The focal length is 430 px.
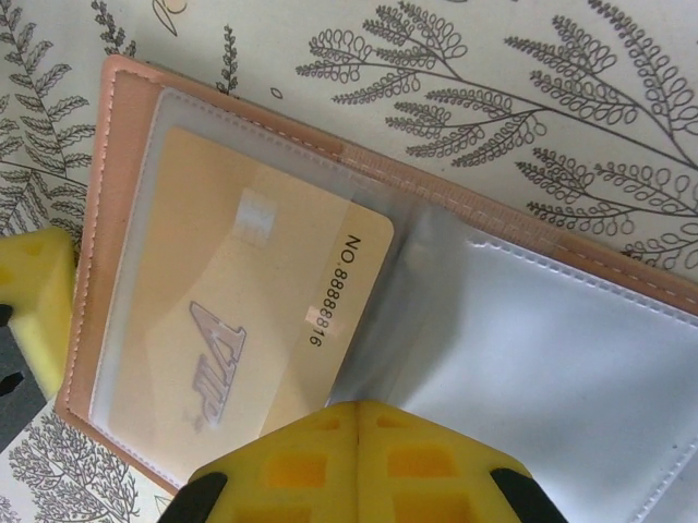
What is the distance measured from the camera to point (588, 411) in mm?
81

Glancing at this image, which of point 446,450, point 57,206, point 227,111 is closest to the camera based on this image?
point 446,450

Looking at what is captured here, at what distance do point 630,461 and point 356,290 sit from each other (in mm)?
62

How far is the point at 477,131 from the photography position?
8.1cm

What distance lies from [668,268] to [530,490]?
0.153 feet

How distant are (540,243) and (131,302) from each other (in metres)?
0.096

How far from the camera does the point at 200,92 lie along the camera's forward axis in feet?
0.308

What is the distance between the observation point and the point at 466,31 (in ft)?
0.256

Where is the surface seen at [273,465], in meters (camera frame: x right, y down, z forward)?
(-0.013, 0.034, 0.070)

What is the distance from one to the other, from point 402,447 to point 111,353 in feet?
0.274

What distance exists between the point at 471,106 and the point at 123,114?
0.079 m

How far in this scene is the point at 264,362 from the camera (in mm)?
96

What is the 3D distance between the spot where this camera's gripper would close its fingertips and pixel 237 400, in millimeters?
29

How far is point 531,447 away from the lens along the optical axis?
0.283ft

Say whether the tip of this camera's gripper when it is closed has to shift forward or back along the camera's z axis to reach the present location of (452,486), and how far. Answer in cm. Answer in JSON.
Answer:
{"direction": "back", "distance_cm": 3.3}

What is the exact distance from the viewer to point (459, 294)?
0.083m

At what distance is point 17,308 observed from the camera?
0.283 ft

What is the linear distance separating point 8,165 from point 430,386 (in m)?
0.132

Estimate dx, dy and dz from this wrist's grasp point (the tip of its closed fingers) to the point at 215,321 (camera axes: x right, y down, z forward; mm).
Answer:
(-33, -22, 5)

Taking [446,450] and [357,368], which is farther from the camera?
[357,368]

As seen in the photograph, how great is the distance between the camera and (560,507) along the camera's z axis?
8.8 cm

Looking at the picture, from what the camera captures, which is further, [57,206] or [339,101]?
[57,206]

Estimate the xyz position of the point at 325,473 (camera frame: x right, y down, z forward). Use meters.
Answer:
(-0.004, 0.033, 0.066)

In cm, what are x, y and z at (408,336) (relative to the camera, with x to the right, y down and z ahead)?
(1.2, 1.6, 8.9)

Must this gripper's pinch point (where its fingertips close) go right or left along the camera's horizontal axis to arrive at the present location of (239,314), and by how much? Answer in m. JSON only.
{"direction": "left", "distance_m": 0.027}

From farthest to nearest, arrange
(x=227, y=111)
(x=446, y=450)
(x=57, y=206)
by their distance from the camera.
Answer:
(x=57, y=206)
(x=227, y=111)
(x=446, y=450)
